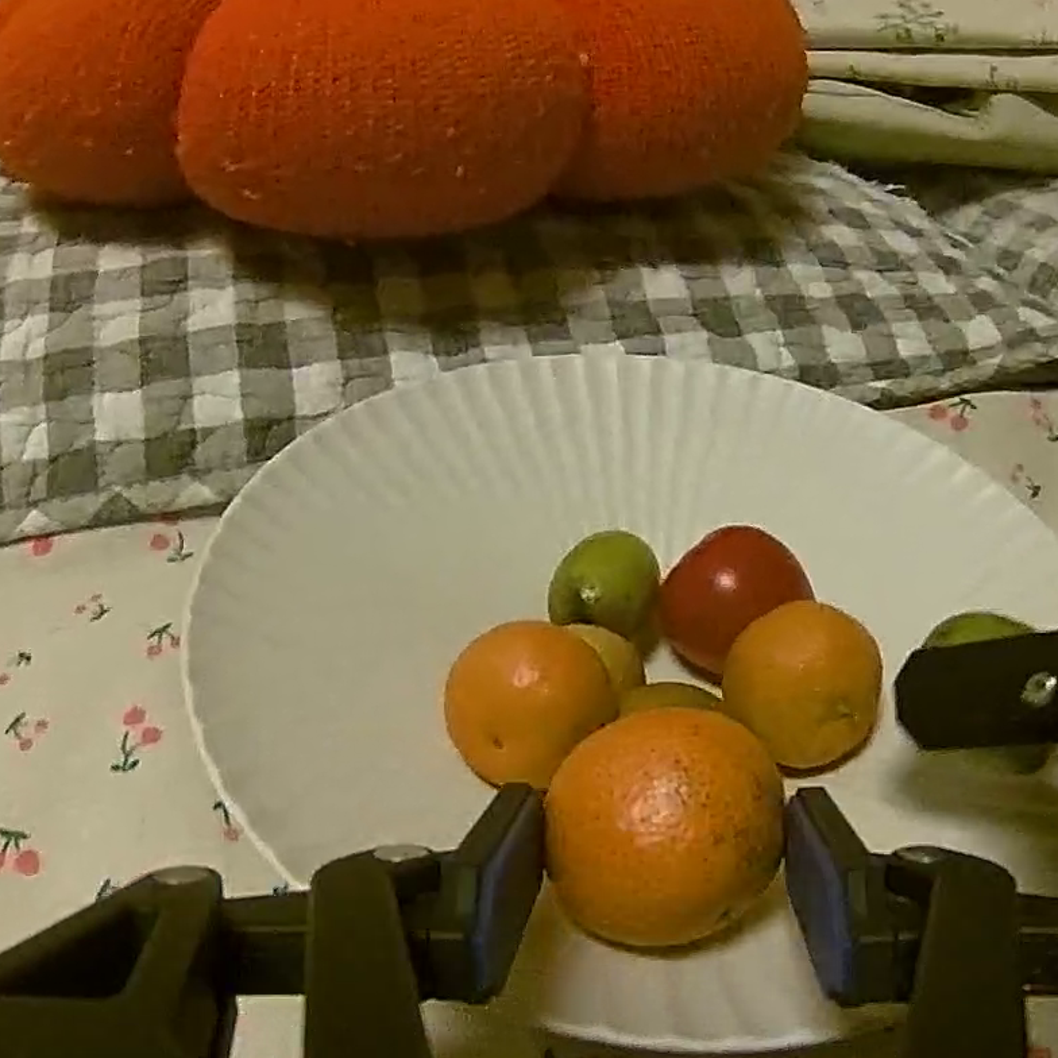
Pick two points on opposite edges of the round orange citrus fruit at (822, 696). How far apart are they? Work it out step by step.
Real size: about 3.6 cm
Opposite edges: (752, 622), (864, 741)
Size in pixels = sqrt((864 - 752)^2 + (741 - 622)^2) = 163 px
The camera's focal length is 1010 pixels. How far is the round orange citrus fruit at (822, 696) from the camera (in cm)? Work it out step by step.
Depth = focal length * real size / size in pixels = 1010 * 3.6 / 163 = 22.3 cm
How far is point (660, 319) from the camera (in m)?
0.331
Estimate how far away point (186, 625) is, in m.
0.186
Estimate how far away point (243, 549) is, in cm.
20.9
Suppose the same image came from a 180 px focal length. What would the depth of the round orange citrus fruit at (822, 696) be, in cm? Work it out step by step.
Depth = focal length * real size / size in pixels = 180 * 3.6 / 163 = 4.0 cm
